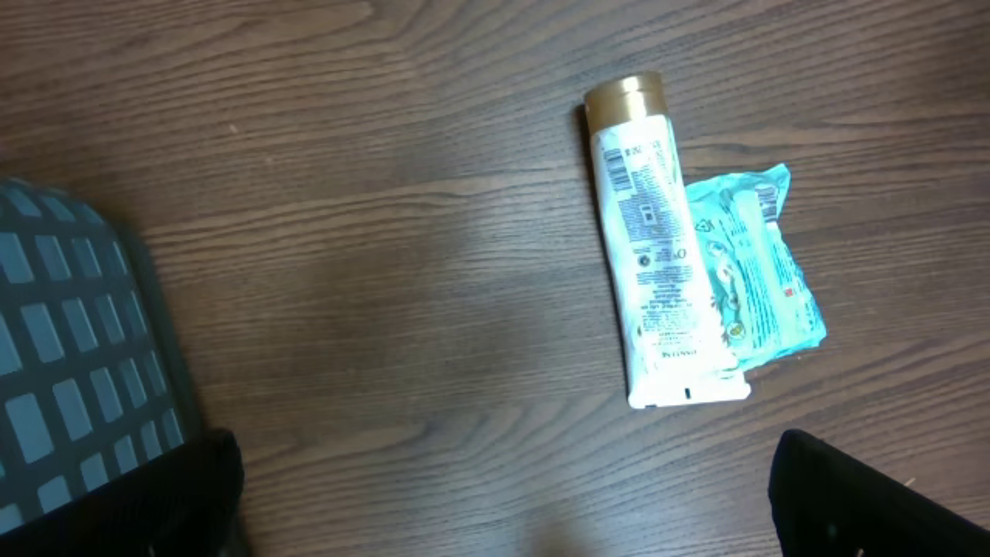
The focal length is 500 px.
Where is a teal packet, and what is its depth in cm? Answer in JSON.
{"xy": [764, 300], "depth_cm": 31.8}
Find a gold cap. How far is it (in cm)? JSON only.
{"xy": [624, 99], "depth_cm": 29.3}
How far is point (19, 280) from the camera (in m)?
0.204
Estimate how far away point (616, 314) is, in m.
0.347
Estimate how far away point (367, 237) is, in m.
0.339
